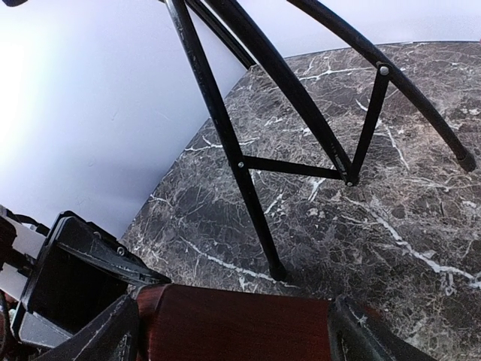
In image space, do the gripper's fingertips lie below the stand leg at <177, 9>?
yes

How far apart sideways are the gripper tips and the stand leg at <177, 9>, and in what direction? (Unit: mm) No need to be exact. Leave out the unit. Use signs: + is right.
-40

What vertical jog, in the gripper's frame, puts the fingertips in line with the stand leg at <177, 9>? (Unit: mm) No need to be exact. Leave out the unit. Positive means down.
-130

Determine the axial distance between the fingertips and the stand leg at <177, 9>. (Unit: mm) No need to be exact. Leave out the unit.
123

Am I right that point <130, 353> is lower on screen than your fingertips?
yes

